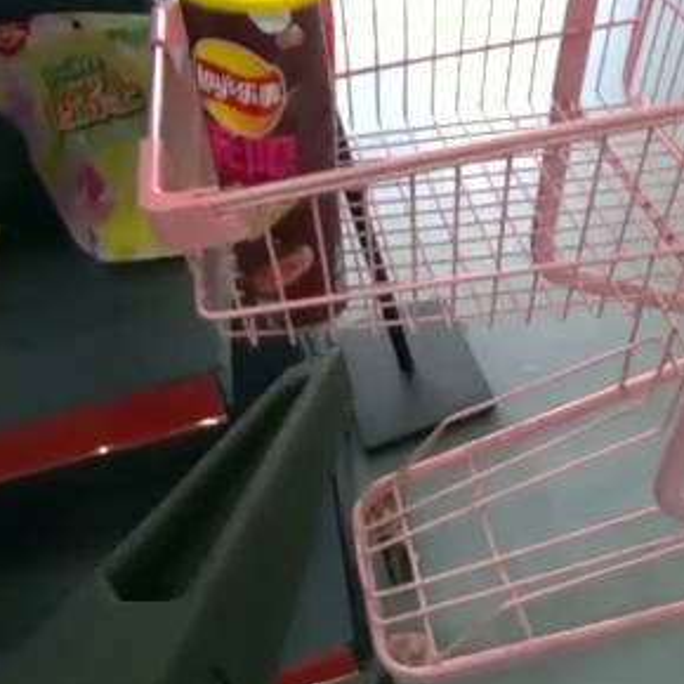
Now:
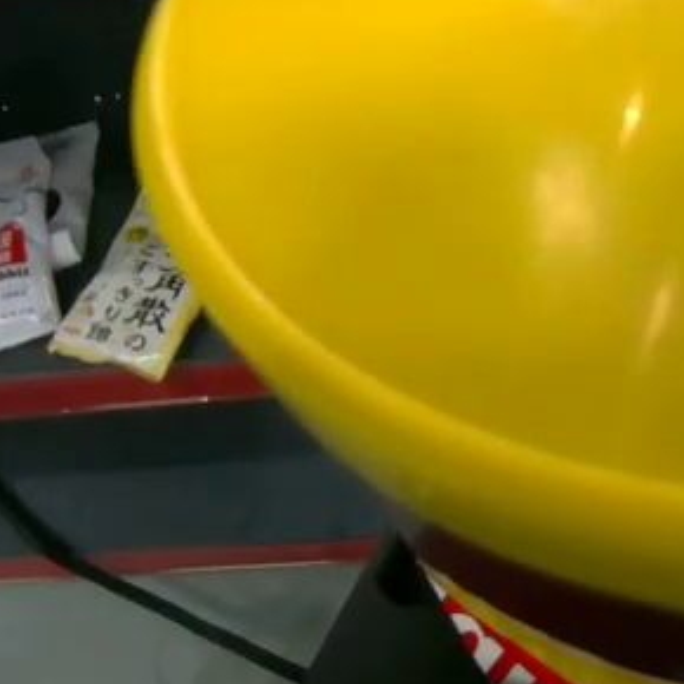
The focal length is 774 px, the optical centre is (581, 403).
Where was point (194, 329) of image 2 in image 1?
out of view
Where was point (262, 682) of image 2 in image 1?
out of view
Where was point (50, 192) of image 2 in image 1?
out of view
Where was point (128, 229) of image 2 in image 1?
out of view
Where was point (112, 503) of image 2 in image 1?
out of view
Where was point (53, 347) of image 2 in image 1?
out of view
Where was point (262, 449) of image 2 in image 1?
[22, 630]
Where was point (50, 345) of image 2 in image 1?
out of view
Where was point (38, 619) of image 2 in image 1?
out of view
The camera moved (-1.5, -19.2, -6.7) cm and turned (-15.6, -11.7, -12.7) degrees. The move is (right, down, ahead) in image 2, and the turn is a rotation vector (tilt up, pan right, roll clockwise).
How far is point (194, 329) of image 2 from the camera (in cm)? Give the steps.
Same point in image 1: out of view, so can't triangulate
Estimated depth ≈ 70.8 cm
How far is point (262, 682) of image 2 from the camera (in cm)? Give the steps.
Same point in image 1: out of view, so can't triangulate
Estimated depth ≈ 102.1 cm
